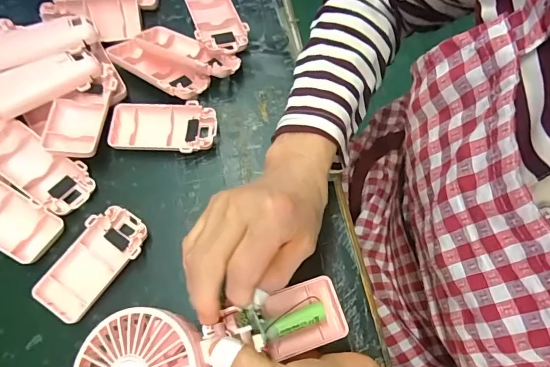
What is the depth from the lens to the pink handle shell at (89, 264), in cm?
32.7
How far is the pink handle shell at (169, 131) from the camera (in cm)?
37.0
